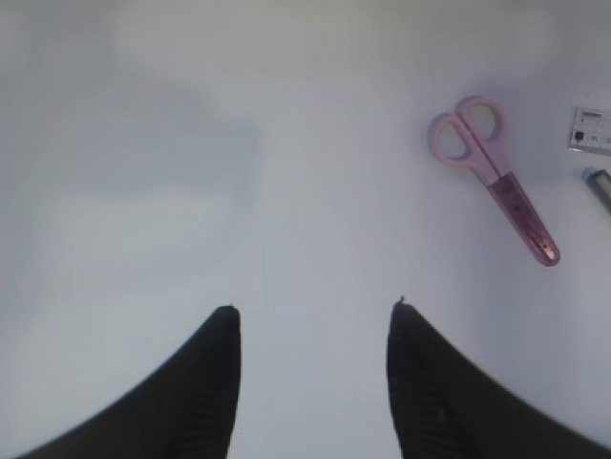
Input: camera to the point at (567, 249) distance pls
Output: about 12.5 inches
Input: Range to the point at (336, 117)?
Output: about 12.2 inches
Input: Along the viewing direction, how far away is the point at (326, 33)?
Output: about 12.1 inches
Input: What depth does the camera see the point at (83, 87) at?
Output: about 11.8 inches
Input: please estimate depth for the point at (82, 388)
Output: about 11.9 inches
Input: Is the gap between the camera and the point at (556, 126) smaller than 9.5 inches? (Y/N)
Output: N
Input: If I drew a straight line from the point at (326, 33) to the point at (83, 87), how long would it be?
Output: about 6.3 inches
